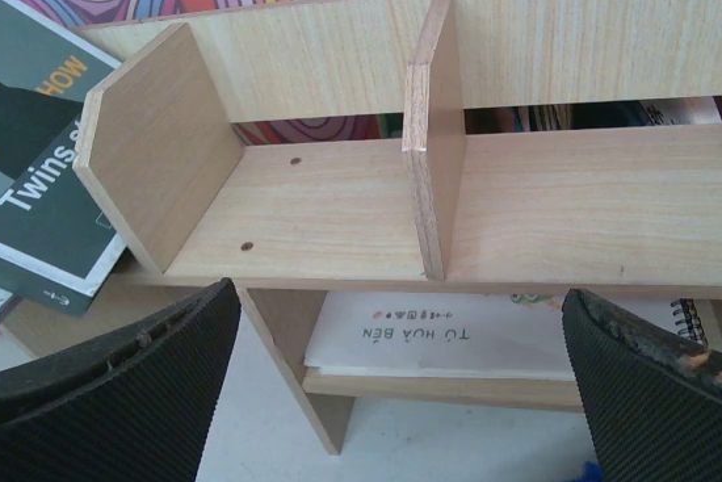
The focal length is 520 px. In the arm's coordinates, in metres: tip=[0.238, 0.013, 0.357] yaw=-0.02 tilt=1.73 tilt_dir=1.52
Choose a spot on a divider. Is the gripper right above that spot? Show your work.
Divider: pixel (435, 117)
Where the gripper would land: (443, 461)
Gap right in the picture ≈ 0.012 m
Gap up in the picture ≈ 0.129 m
Picture right, in the arm's axes = (cos(yaw), sin(yaw)) = (cos(-0.02), sin(-0.02)) = (1.000, -0.020)
Picture up, in the arm's axes = (-sin(yaw), cos(yaw)) = (0.020, 1.000)
Move = gap right * picture right + gap up * picture up = 0.012 * (1.000, -0.020) + 0.129 * (0.020, 1.000) = (0.015, 0.129) m
Target = tip + move = (0.238, 0.013) + (0.015, 0.129) = (0.253, 0.142) m
Length of the move = sqrt(0.015^2 + 0.129^2) = 0.130 m
Lined up (within 0.02 m)? 0.130 >= 0.02, so no
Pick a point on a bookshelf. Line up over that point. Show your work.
Bookshelf: pixel (697, 210)
Where the gripper would land: (443, 461)
Gap right in the picture ≈ 0.152 m
Gap up in the picture ≈ 0.132 m
Picture right, in the arm's axes = (cos(yaw), sin(yaw)) = (cos(-0.02), sin(-0.02)) = (1.000, -0.020)
Picture up, in the arm's axes = (-sin(yaw), cos(yaw)) = (0.020, 1.000)
Move = gap right * picture right + gap up * picture up = 0.152 * (1.000, -0.020) + 0.132 * (0.020, 1.000) = (0.155, 0.129) m
Target = tip + move = (0.238, 0.013) + (0.155, 0.129) = (0.393, 0.142) m
Length of the move = sqrt(0.155^2 + 0.129^2) = 0.202 m
Already lined up (within 0.02 m)? 0.202 >= 0.02, so no
